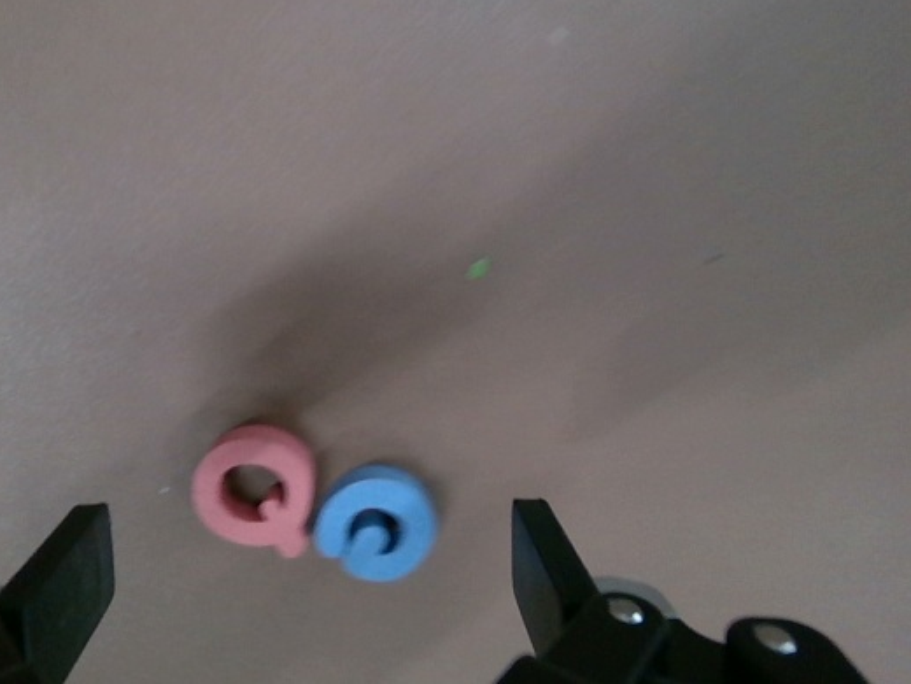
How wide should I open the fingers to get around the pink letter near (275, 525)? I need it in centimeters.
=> 3.3
